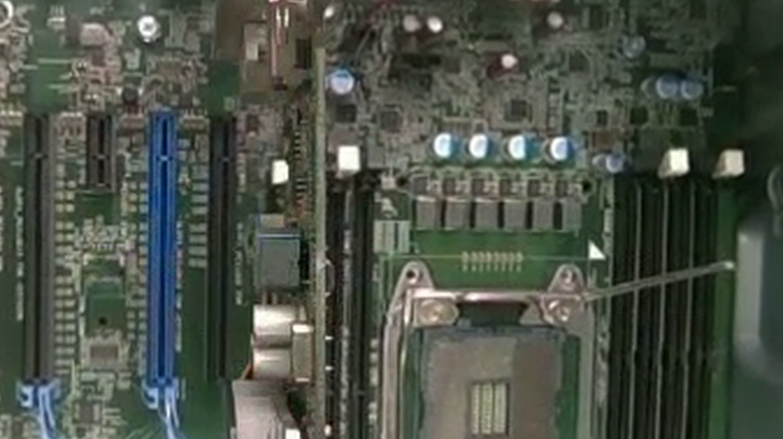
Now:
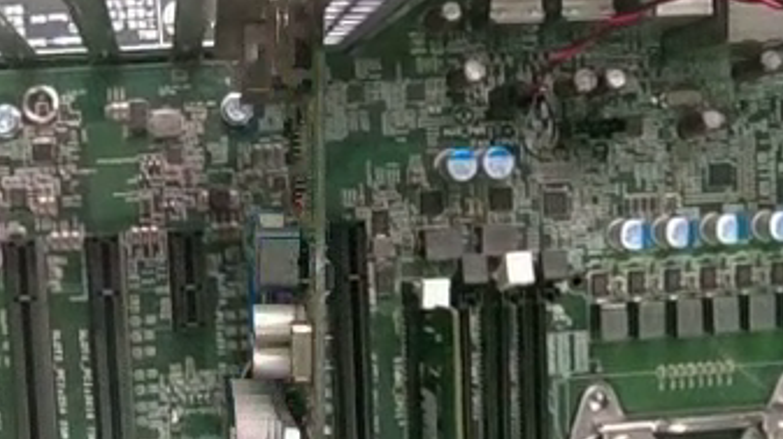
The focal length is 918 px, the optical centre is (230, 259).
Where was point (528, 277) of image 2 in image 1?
[355, 166]
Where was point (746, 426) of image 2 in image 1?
[528, 303]
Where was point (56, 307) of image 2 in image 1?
[0, 169]
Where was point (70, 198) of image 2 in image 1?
[16, 86]
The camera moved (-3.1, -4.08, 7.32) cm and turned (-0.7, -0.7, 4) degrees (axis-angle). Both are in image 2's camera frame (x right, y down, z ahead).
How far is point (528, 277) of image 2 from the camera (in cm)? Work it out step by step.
Match in image 1: (355, 166)
Lens distortion: small
Without the rotation = (355, 166) rotated by (0.7, 0.7, -4) degrees = (359, 146)
Parallax in x = 359 - 528 = -169 px
Pixels from centre = 359 - 230 = 129 px
Depth = (focal length * move right - pixels from centre * move ahead) / parallax = (918 * (-3.1) - 129 * 7.32) / (-169) = (-2845.8 - 944.28) / (-169) = -3790.08 / (-169) = 22.4 cm
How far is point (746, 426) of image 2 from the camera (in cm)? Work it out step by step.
Match in image 1: (528, 303)
Lens distortion: small
Without the rotation = (528, 303) rotated by (0.7, 0.7, -4) degrees = (542, 271)
Parallax in x = 542 - 746 = -204 px
Pixels from centre = 542 - 230 = 312 px
Depth = (focal length * move right - pixels from centre * move ahead) / parallax = (918 * (-3.1) - 312 * 7.32) / (-204) = (-2845.8 - 2283.84) / (-204) = -5129.64 / (-204) = 25.1 cm
